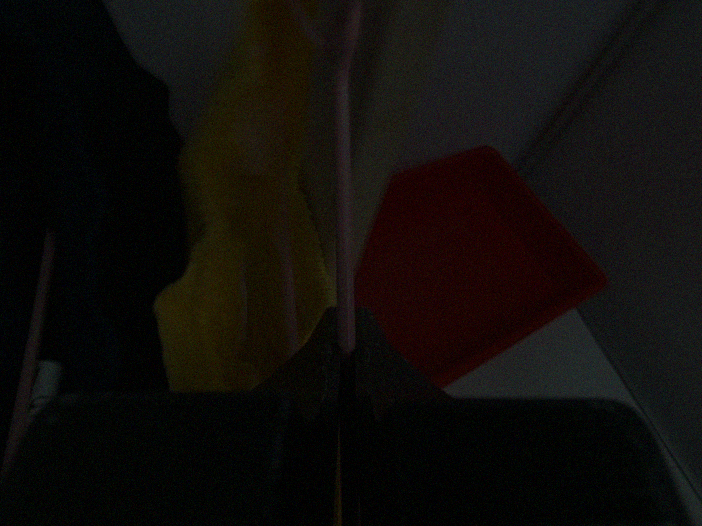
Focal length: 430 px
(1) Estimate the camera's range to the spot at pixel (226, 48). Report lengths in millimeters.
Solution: About 388 millimetres.
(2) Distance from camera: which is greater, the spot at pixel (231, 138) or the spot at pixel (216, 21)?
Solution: The spot at pixel (216, 21).
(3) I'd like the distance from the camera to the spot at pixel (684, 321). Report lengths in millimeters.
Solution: About 561 millimetres.
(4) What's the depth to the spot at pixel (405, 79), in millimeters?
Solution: About 111 millimetres.
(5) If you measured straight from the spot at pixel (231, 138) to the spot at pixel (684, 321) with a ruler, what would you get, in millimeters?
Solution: About 631 millimetres.
